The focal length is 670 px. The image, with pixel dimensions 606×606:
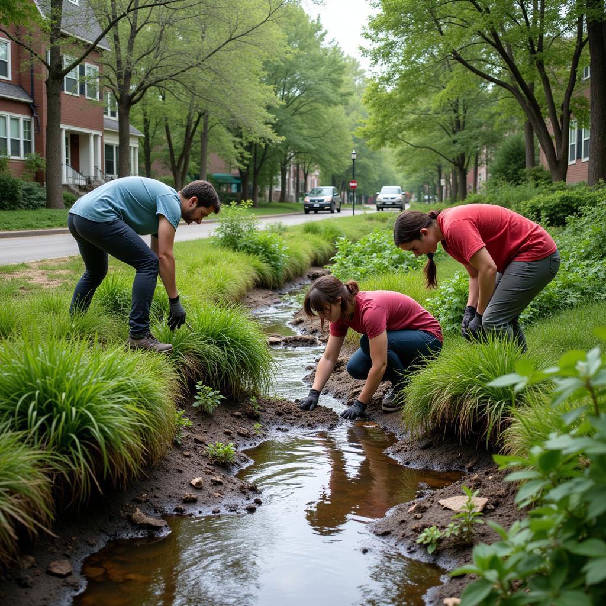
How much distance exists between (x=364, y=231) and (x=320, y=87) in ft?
82.4

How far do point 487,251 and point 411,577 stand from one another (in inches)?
98.1

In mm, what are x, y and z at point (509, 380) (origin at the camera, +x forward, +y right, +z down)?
(1905, 588, 220)

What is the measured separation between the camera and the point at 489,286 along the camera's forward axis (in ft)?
15.4

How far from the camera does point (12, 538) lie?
2984 millimetres

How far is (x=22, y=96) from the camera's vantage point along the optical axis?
30.2 m

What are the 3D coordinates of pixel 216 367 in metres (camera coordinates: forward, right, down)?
(5.77, -0.74, 0.56)

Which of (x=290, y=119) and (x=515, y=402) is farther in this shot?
(x=290, y=119)

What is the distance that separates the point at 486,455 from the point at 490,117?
33.1 metres

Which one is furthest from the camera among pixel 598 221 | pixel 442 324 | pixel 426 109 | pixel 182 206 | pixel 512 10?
pixel 426 109

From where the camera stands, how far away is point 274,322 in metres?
10.5

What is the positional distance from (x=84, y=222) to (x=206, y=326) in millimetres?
1469

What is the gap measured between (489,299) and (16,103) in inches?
1191

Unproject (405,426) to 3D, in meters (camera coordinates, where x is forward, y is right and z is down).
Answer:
(5.50, 0.84, 1.02)

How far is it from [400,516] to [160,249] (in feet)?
8.31

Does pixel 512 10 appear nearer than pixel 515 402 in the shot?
No

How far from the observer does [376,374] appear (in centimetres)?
548

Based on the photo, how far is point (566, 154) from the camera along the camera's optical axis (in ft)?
68.4

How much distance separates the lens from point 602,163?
1677cm

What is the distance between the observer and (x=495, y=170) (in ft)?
113

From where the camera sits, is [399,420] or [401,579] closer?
[401,579]

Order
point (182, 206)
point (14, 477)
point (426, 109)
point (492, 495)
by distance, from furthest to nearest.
point (426, 109) → point (182, 206) → point (492, 495) → point (14, 477)

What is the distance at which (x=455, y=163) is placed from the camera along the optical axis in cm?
3912
